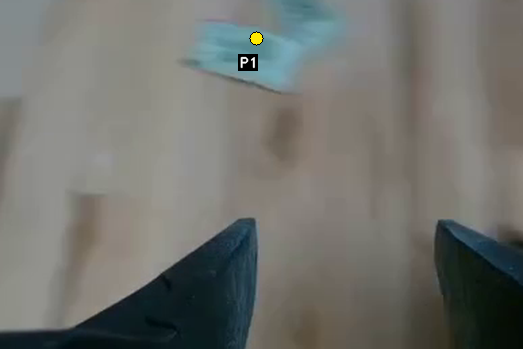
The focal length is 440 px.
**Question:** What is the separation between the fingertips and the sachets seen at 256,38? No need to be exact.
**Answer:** 7 in

